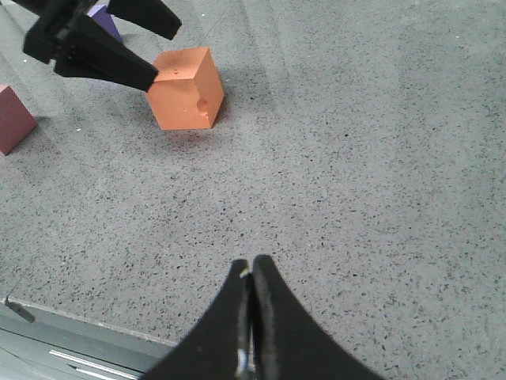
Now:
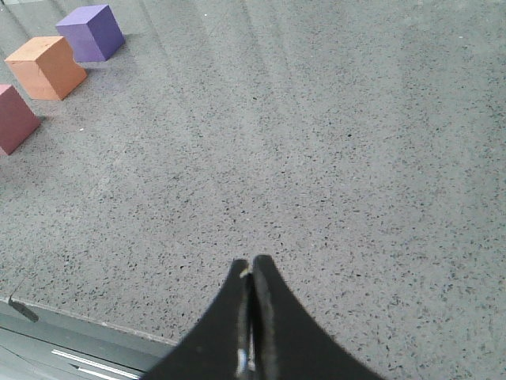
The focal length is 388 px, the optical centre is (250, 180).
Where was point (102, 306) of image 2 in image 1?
[98, 307]
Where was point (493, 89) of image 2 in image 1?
[490, 89]
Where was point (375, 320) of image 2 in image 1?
[371, 319]
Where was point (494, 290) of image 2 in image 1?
[490, 289]
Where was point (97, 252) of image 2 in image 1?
[94, 253]
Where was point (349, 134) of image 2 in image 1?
[346, 134]
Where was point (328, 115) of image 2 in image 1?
[325, 115]
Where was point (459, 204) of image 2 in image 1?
[455, 204]
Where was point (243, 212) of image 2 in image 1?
[239, 212]
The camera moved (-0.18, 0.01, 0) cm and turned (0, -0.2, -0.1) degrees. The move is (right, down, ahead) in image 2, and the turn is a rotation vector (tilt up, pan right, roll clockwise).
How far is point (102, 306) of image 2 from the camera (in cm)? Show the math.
Same point in image 1: (98, 307)
Lens distortion: small
Without the rotation = (98, 307) rotated by (0, 0.2, 0.1) degrees = (99, 307)
Disparity in x = 99 - 102 = -3 px, too small to triangulate
Depth ≈ 29.3 cm
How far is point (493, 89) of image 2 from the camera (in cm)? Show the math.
Same point in image 1: (490, 89)
Lens distortion: small
Without the rotation = (490, 89) rotated by (0, 0.2, 0.1) degrees = (492, 89)
Disparity in x = 492 - 493 = -1 px, too small to triangulate
Depth ≈ 36.2 cm
